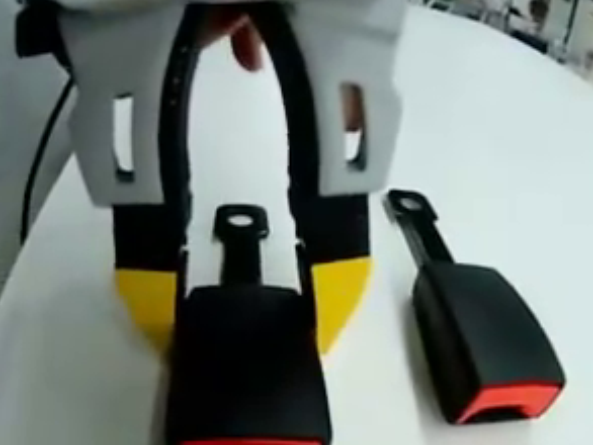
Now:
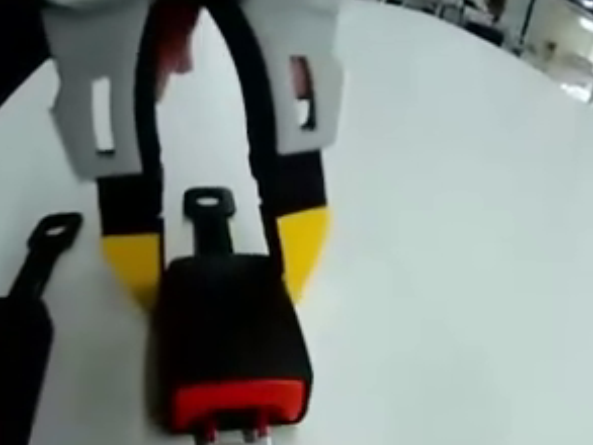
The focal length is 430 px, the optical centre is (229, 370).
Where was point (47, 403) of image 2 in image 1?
hidden
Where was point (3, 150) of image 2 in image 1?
hidden
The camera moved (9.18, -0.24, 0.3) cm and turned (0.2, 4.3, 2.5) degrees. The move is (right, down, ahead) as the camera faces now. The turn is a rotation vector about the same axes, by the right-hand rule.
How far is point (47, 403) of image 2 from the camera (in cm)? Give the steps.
In image 1: hidden, so can't triangulate
Estimated depth ≈ 16.2 cm
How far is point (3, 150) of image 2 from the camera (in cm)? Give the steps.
In image 1: hidden, so can't triangulate
Estimated depth ≈ 28.9 cm
